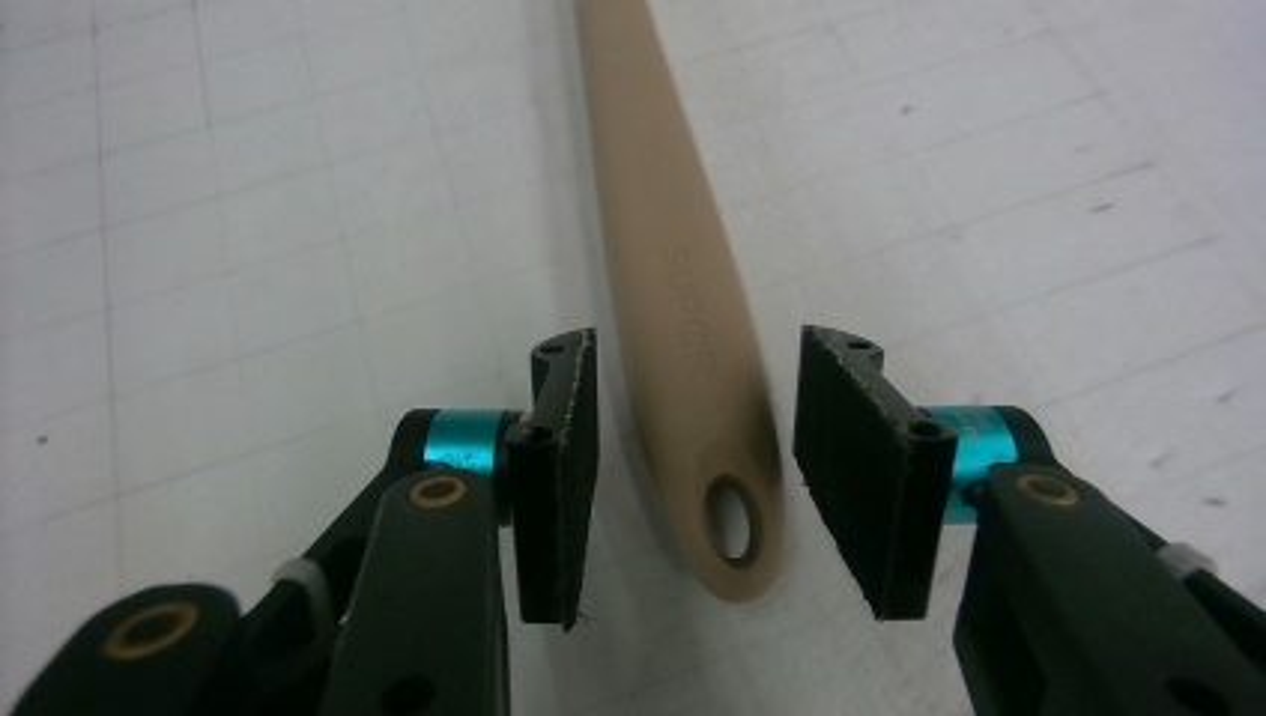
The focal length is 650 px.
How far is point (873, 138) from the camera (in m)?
0.137
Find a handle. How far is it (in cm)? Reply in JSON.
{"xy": [682, 320], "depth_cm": 9.4}
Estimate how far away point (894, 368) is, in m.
0.118
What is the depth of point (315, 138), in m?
0.141
